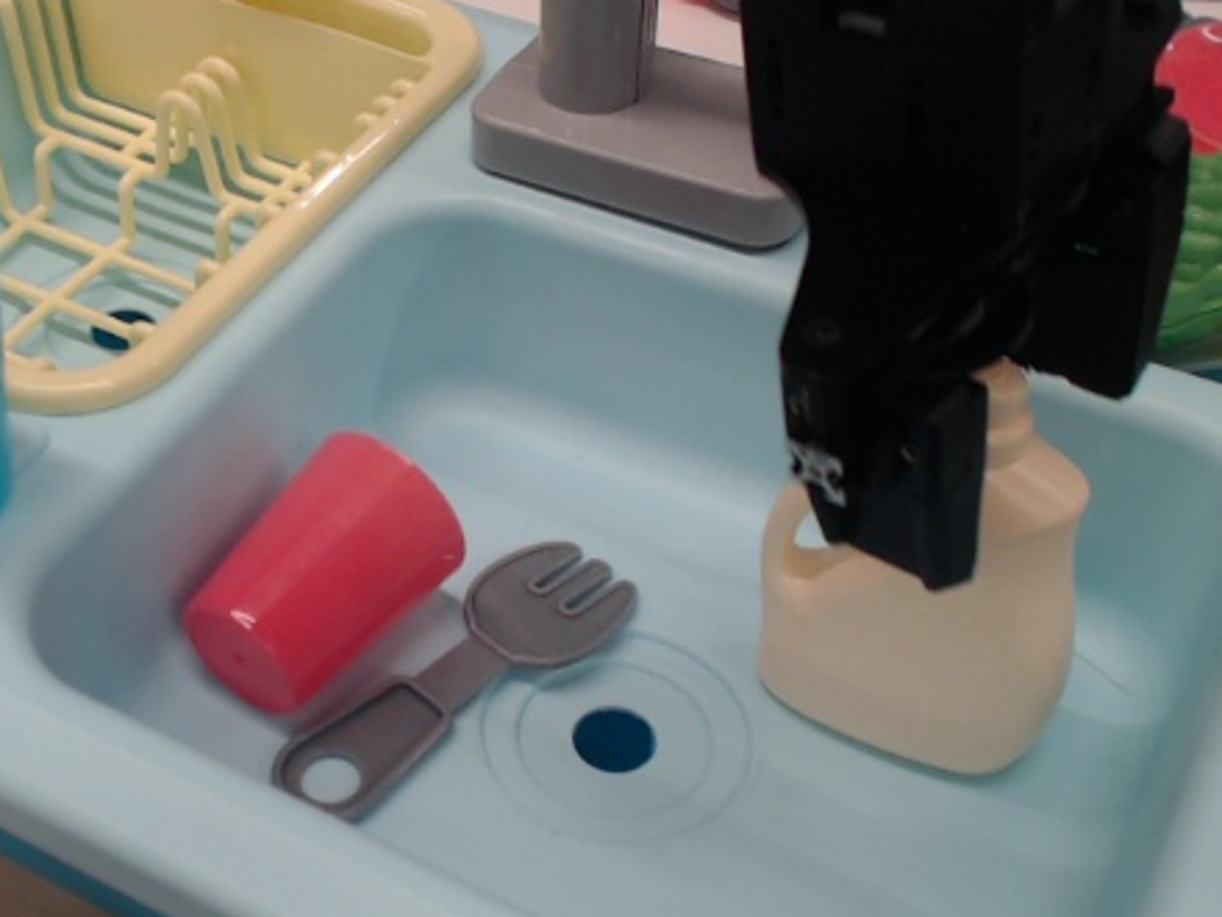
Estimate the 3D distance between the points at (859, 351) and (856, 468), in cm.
2.2
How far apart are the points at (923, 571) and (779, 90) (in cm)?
8.2
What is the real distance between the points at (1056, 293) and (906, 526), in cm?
5.8
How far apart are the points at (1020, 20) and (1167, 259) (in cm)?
8.7
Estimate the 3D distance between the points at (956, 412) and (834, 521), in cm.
4.4
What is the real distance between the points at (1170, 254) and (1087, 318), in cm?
1.9
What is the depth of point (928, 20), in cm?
23.0
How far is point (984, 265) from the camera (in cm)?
24.6
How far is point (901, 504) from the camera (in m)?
0.263
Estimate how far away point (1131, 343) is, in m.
0.300
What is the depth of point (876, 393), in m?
0.249
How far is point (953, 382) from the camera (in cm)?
25.5
